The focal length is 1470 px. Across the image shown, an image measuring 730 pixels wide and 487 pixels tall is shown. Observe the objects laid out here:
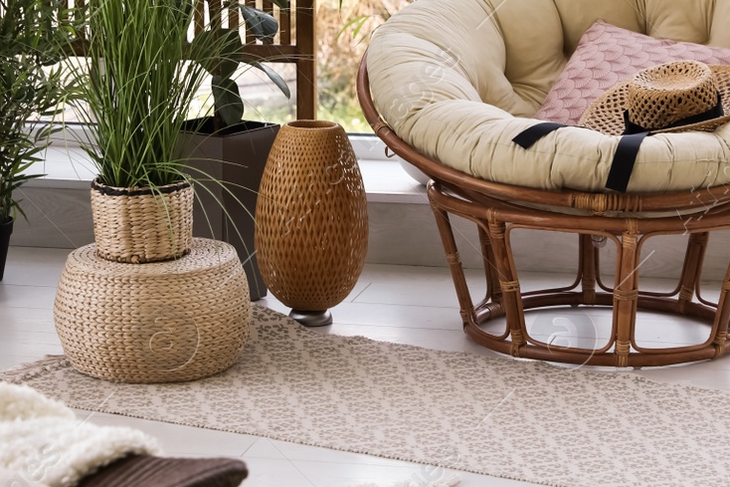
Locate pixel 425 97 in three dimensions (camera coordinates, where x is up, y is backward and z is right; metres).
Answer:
(0.35, -3.46, 0.14)

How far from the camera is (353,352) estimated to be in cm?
350

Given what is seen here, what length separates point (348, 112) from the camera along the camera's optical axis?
495cm

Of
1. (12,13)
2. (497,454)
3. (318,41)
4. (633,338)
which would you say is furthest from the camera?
(318,41)

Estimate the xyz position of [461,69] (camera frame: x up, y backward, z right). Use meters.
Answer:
(0.44, -3.69, 0.24)

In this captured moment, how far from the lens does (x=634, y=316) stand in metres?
3.31

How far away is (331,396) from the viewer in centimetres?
319

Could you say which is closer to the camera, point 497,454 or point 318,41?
point 497,454

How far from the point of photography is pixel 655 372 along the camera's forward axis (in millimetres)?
3343

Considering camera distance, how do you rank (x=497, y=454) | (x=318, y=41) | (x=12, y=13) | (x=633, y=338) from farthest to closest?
(x=318, y=41) > (x=12, y=13) > (x=633, y=338) > (x=497, y=454)

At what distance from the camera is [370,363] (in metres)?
3.42

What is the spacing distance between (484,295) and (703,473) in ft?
4.51

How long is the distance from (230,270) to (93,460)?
64.5 inches

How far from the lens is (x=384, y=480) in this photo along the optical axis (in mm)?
2739

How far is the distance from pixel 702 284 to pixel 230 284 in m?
1.56

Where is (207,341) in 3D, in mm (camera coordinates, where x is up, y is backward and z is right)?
(-214, -3266, -347)

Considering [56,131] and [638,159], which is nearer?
[638,159]

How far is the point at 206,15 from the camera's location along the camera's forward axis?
4381mm

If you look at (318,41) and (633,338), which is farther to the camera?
(318,41)

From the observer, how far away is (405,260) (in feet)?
14.4

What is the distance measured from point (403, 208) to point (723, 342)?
47.3 inches

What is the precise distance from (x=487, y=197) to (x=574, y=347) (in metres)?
0.42

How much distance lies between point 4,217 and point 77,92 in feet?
2.82
